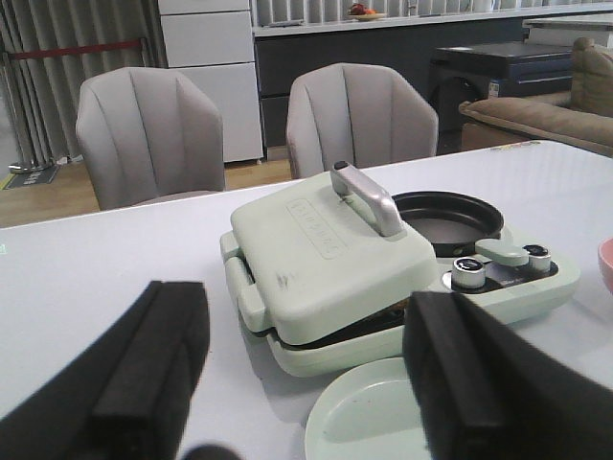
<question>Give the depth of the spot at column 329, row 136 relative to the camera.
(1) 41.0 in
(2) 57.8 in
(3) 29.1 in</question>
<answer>(2) 57.8 in</answer>
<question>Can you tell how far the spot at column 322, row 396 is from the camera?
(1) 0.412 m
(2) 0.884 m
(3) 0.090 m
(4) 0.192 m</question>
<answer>(1) 0.412 m</answer>
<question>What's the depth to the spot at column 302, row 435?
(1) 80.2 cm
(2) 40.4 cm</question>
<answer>(2) 40.4 cm</answer>
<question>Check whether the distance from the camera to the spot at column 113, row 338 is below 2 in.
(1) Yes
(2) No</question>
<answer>(2) No</answer>
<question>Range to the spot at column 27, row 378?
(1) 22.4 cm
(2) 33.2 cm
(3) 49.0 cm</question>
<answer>(3) 49.0 cm</answer>
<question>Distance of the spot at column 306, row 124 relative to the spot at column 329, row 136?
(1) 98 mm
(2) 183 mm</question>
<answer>(1) 98 mm</answer>
